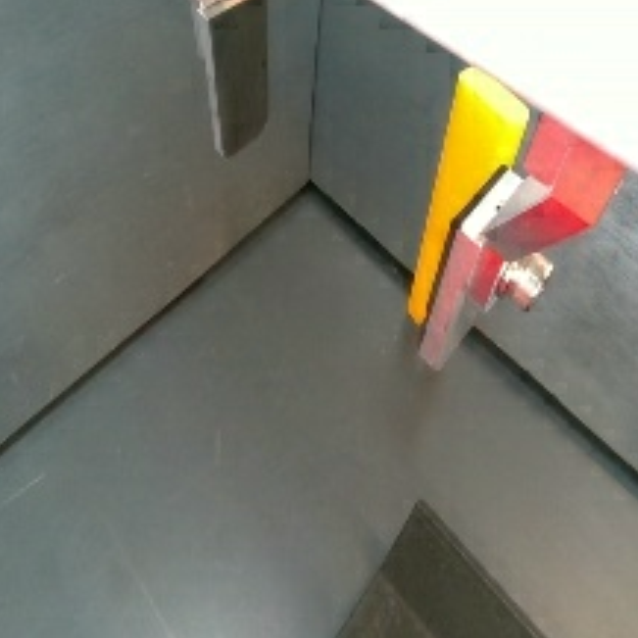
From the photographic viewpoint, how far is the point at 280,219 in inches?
15.65

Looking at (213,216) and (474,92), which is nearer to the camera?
(474,92)

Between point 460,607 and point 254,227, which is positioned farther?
point 254,227

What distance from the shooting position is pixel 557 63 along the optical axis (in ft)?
0.23

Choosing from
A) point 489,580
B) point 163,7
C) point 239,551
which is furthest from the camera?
point 163,7

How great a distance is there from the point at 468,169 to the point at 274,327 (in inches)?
6.38

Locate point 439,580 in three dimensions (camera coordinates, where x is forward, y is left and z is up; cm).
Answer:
(24.7, -6.4, -10.4)

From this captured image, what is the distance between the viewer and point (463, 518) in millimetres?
286

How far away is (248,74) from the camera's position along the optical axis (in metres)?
0.15

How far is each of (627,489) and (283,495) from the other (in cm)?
21.9

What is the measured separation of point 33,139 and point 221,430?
18.8 cm

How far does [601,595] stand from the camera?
27.0 centimetres

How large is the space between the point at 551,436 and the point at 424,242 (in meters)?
0.13

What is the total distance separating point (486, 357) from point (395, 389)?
0.07 metres

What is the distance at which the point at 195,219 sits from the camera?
1.153ft

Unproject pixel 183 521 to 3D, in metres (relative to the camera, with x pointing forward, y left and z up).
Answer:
(0.278, 0.083, -0.093)

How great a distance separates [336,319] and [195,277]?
0.11 metres

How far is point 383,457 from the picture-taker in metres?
0.30

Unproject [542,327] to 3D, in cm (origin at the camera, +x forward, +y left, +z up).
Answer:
(31.9, -15.2, -0.4)

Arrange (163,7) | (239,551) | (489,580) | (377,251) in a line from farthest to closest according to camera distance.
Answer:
(377,251) → (163,7) → (239,551) → (489,580)

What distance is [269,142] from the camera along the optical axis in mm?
385

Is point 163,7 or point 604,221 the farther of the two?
point 163,7

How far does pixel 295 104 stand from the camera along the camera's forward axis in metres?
0.40
